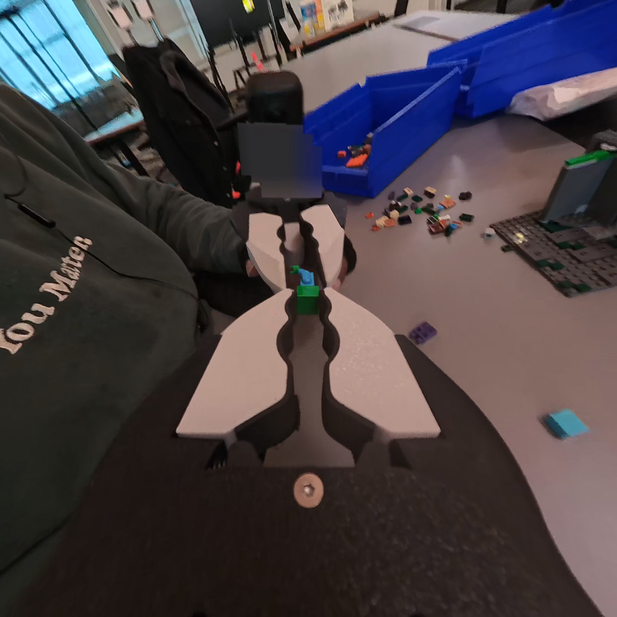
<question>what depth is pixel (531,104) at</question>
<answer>I'd say 44.9 centimetres.</answer>
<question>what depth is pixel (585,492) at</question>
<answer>I'd say 16.2 centimetres.</answer>
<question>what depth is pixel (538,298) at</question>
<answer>I'd say 24.9 centimetres.</answer>
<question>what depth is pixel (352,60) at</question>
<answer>I'd say 103.0 centimetres.</answer>
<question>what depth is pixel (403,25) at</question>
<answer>I'd say 115.1 centimetres.</answer>
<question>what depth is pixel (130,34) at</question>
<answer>I'd say 449.6 centimetres.</answer>
